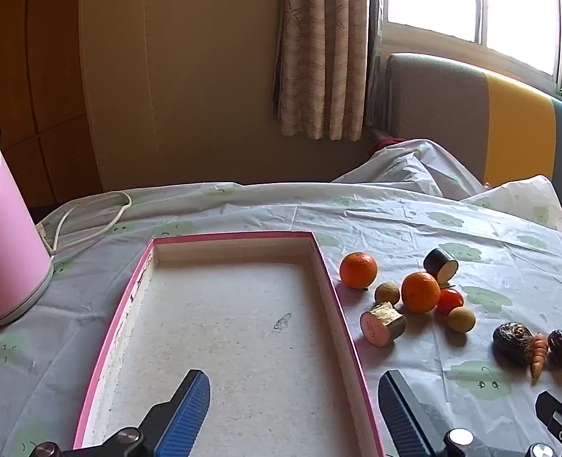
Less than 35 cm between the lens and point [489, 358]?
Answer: Yes
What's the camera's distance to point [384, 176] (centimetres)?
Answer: Around 77.0 cm
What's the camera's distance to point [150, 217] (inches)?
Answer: Around 18.1 in
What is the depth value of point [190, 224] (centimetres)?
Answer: Around 42.4 cm
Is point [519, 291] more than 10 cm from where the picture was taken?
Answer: Yes
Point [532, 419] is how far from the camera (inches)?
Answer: Around 6.0 in
